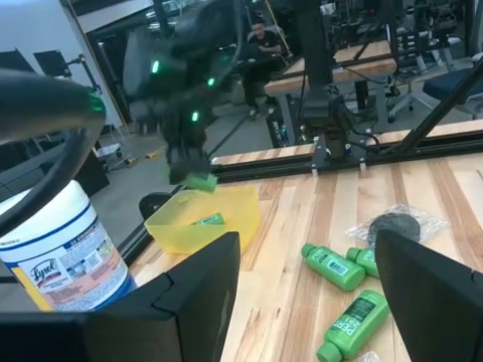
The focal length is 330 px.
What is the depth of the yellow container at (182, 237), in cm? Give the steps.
Real span ≈ 20.4 cm
Opposite edges: (145, 221), (259, 219)
Span in pixels = √((259 − 145)² + (221 − 219)²) = 114 px
Depth = focal length × real span / span in pixels = 330 × 20.4 / 114 = 59.1 cm
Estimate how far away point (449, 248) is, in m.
0.448
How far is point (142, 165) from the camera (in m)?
4.109
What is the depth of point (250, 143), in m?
3.591
